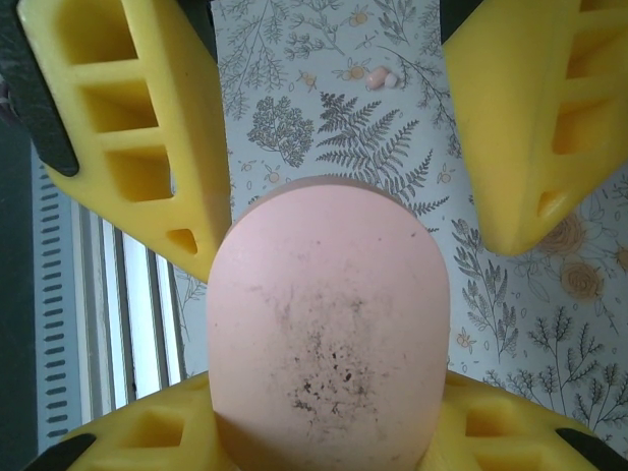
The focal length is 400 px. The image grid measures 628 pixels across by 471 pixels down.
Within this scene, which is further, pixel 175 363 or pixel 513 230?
pixel 175 363

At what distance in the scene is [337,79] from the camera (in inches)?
14.12

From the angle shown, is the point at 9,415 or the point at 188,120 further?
the point at 9,415

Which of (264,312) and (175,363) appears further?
(175,363)

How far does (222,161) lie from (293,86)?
299 mm

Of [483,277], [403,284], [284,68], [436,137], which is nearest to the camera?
[403,284]

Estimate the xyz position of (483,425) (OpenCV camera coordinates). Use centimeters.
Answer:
(3.0, 3.4, 7.0)

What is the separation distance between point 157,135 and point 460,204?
28.8 cm

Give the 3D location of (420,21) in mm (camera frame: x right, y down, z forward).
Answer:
(98, -195, 360)

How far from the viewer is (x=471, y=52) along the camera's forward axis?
0.08 metres

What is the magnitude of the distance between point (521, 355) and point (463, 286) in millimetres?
63

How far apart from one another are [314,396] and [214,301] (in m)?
0.02

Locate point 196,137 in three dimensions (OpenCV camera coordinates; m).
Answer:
(-0.021, -0.018, 0.072)

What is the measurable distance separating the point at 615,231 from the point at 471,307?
0.12 m

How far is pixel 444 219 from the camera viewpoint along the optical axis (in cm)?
31.6

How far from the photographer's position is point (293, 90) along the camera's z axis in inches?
14.28

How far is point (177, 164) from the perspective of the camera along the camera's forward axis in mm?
69

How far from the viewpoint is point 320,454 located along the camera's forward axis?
0.07 metres

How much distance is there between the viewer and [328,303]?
0.06 metres

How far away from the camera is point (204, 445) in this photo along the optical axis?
6.0 cm

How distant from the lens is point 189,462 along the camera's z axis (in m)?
0.06

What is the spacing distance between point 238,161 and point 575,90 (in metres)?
0.31

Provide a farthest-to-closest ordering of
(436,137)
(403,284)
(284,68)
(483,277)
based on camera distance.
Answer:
(284,68) > (436,137) > (483,277) > (403,284)
